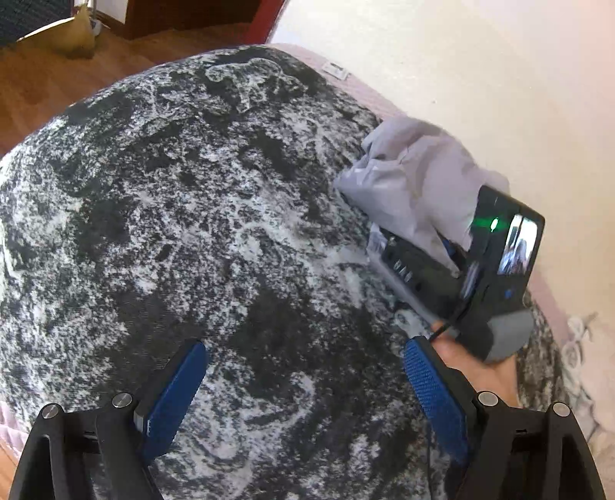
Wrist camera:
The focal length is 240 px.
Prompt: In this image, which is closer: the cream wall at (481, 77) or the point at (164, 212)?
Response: Closer: the point at (164, 212)

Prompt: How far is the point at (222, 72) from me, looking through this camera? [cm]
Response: That's 30cm.

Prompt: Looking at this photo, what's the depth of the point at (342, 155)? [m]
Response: The camera is 0.33m from the point at (342, 155).

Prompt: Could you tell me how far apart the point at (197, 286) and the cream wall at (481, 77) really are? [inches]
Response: 25in or so.

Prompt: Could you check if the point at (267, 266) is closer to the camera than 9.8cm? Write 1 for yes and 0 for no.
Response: 0

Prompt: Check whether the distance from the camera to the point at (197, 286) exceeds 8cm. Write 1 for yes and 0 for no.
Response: 1

